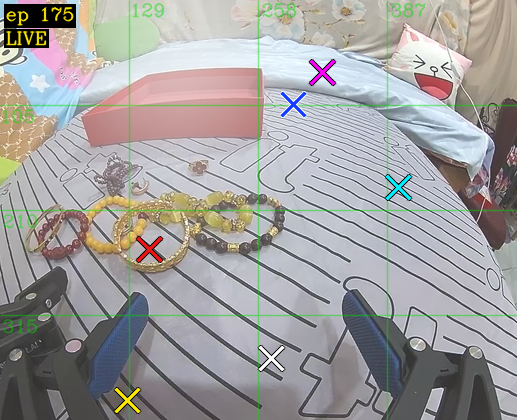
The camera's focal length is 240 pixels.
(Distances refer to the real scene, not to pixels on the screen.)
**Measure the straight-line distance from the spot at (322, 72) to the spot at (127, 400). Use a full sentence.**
A straight line from the spot at (322, 72) to the spot at (127, 400) would be 69.4 cm long.

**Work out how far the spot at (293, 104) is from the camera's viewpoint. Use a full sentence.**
The camera's distance to the spot at (293, 104) comes out to 39.0 cm.

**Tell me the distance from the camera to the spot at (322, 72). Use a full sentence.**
The camera is separated from the spot at (322, 72) by 54.3 cm.

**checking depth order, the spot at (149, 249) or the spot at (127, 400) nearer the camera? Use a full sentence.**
Comparing the spot at (149, 249) and the spot at (127, 400), the smaller distance from the camera belongs to the spot at (127, 400).

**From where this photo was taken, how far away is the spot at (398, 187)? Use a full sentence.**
The z-distance from the camera to the spot at (398, 187) is 22.7 cm.

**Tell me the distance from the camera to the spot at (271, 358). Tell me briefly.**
The spot at (271, 358) sits 10.8 cm from the camera.

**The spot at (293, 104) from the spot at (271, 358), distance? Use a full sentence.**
The segment joining the spot at (293, 104) and the spot at (271, 358) has a length of 38.8 cm.

